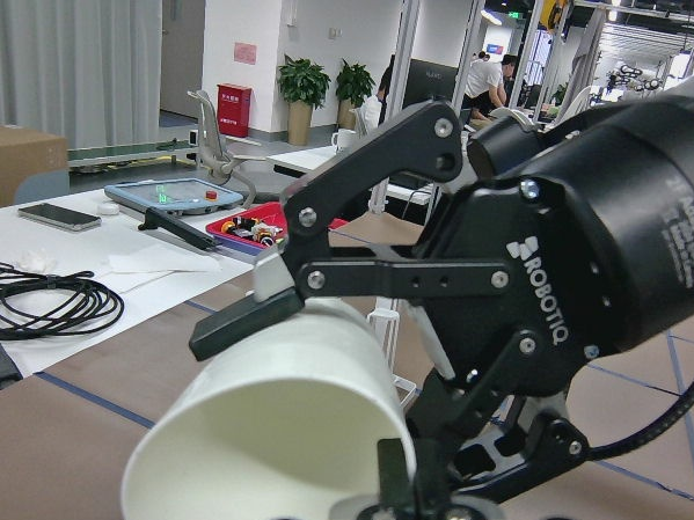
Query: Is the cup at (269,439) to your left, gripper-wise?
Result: yes
